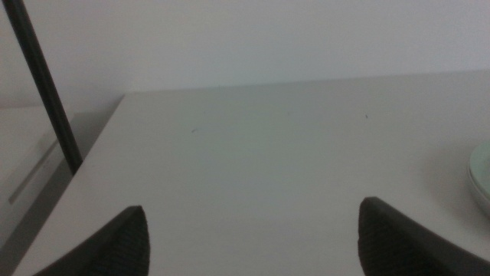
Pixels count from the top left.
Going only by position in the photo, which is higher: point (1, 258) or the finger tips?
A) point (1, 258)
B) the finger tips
B

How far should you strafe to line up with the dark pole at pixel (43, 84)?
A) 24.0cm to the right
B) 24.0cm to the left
B

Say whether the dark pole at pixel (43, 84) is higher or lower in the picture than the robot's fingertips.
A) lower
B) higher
B

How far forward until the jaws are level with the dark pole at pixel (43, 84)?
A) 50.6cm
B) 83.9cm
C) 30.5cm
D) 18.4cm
C

